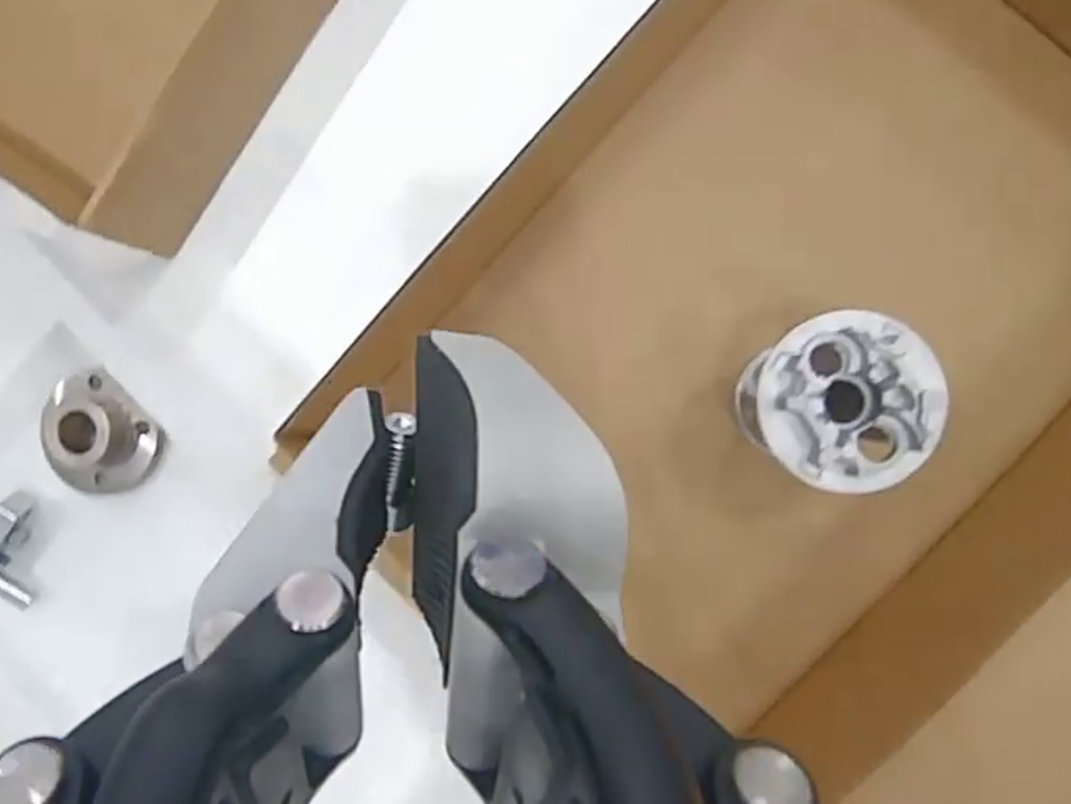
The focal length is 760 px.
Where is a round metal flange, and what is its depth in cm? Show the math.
Location: (101, 439)
Opposite edges: (52, 391), (139, 482)
Size in pixels = √((139 − 52)² + (482 − 391)²) = 126 px
Actual size ≈ 5.7 cm
Distance = focal length × actual size / size in pixels = 760 × 5.7 / 126 = 34.4 cm
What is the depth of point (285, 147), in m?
0.325
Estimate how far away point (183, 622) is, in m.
0.332
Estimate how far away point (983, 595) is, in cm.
24.4
